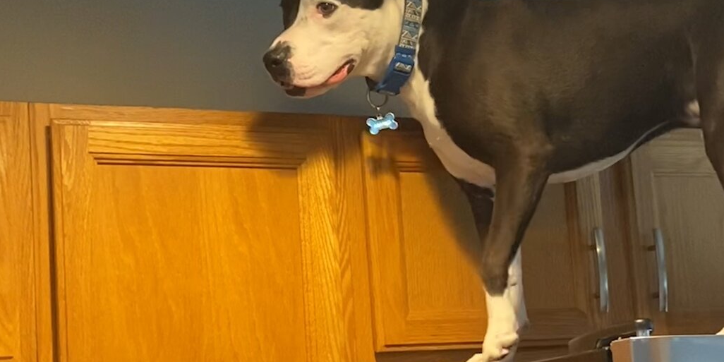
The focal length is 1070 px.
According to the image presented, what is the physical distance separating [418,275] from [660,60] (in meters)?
0.54

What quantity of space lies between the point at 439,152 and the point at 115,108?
51cm

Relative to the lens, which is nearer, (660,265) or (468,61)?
(468,61)

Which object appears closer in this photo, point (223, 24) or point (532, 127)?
point (532, 127)

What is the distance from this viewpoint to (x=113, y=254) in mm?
1618

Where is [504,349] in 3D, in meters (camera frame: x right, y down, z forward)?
(0.20, 0.23, 1.47)

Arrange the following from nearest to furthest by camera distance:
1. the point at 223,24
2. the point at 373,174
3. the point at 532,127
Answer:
the point at 532,127 → the point at 373,174 → the point at 223,24

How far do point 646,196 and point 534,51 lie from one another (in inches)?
20.2

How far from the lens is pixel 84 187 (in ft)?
5.32

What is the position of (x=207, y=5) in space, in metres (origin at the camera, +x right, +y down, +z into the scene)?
(-0.30, -0.34, 2.10)

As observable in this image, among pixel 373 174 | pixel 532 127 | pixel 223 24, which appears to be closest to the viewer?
pixel 532 127

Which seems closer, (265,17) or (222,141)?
(222,141)

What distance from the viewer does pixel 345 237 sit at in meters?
1.73

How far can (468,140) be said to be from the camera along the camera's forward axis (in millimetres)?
1545

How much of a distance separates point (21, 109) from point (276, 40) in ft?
1.34

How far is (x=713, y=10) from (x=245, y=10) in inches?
38.7

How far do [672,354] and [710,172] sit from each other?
3.47 feet

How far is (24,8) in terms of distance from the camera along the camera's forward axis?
196 centimetres

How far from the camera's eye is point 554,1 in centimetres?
157

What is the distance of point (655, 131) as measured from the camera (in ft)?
4.99

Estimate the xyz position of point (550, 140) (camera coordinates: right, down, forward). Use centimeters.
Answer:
(26, -6, 150)

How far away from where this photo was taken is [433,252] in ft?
5.81

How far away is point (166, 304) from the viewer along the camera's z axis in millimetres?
1630
